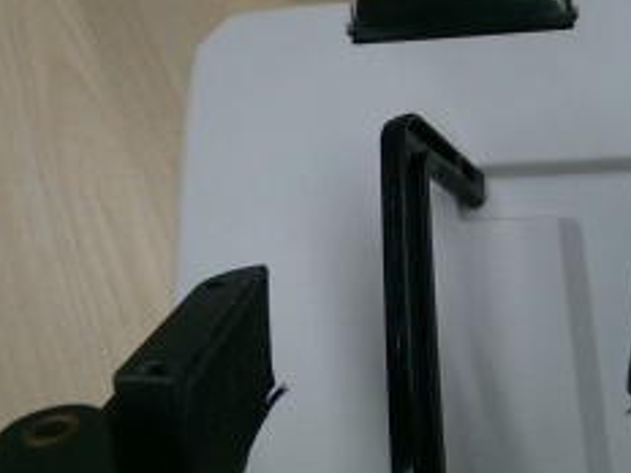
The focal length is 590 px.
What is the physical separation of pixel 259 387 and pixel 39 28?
20.8 cm

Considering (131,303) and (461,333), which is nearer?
(461,333)

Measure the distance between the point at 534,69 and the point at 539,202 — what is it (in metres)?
0.042

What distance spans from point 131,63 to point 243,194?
0.291ft

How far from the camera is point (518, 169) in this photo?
16.8 centimetres

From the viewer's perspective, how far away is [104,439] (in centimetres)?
6.6

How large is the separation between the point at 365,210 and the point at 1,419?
137mm

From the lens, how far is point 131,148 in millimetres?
224

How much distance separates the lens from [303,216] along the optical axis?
0.574 feet

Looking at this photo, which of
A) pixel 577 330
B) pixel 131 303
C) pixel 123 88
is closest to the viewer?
pixel 577 330

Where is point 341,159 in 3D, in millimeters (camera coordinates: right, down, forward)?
(8, -23, 178)

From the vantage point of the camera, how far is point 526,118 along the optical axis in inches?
6.71

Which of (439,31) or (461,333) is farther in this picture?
(439,31)

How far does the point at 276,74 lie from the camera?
0.625ft

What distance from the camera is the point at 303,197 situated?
0.176 meters

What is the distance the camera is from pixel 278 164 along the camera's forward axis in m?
0.181

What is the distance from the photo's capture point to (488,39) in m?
0.180

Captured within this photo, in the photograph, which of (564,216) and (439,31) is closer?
(564,216)

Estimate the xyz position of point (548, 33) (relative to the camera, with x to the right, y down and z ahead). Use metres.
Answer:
(0.072, -0.063, 0.177)

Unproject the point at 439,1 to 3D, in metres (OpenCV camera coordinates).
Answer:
(0.039, -0.074, 0.185)

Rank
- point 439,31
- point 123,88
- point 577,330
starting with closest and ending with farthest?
point 577,330 < point 439,31 < point 123,88

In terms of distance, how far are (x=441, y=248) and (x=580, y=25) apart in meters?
0.084

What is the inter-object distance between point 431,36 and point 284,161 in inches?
2.39
